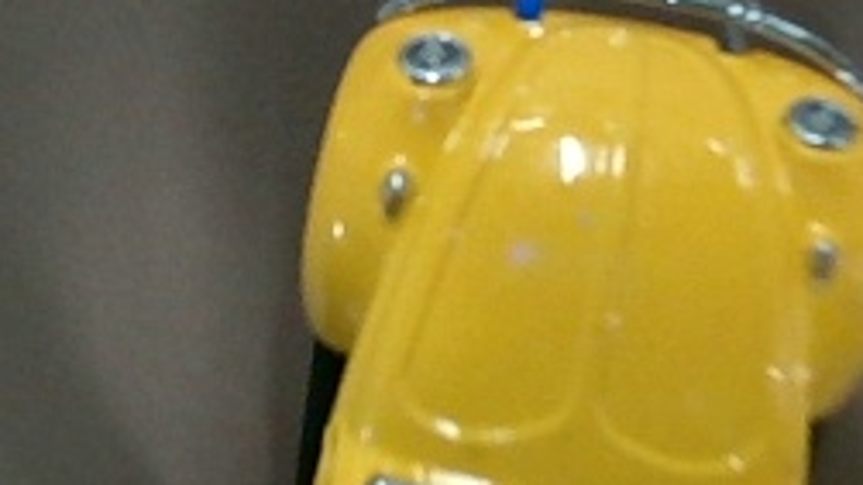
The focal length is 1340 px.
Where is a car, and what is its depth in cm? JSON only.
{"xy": [586, 304], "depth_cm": 10.3}
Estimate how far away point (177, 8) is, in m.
0.125
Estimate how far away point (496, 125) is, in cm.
10.6
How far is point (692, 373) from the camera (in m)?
0.103
